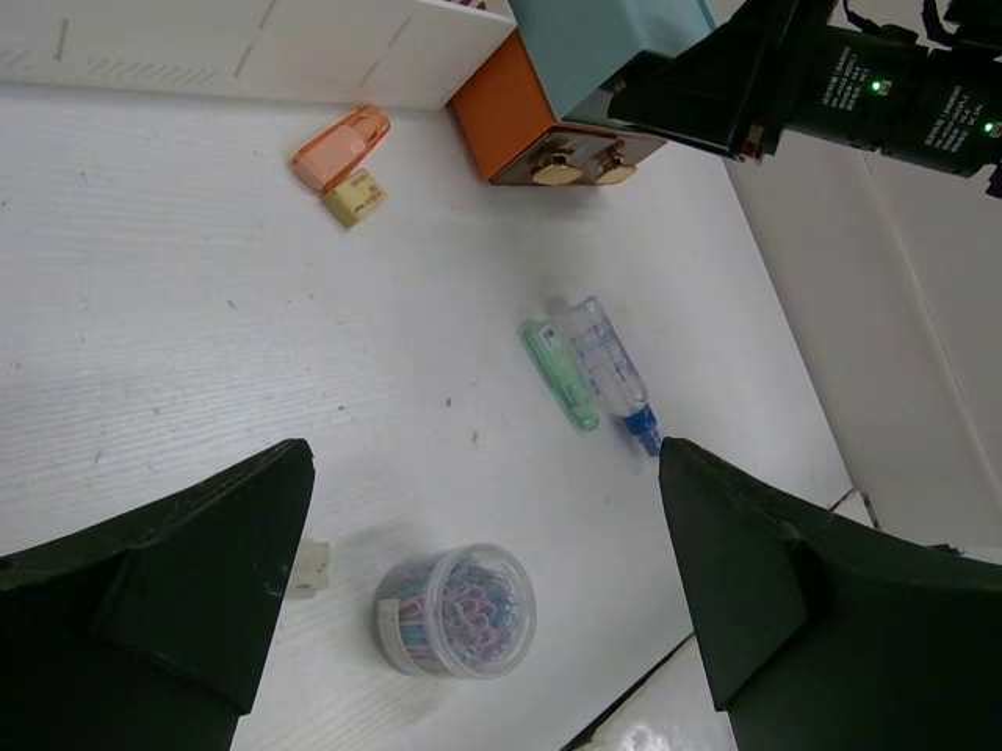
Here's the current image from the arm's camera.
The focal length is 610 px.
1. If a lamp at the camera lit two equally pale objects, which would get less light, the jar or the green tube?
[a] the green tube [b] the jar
[a] the green tube
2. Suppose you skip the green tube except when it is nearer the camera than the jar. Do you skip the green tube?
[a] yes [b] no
[a] yes
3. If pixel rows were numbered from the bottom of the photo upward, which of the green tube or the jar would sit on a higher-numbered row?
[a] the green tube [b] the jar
[a] the green tube
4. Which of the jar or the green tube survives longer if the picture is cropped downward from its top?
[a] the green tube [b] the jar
[b] the jar
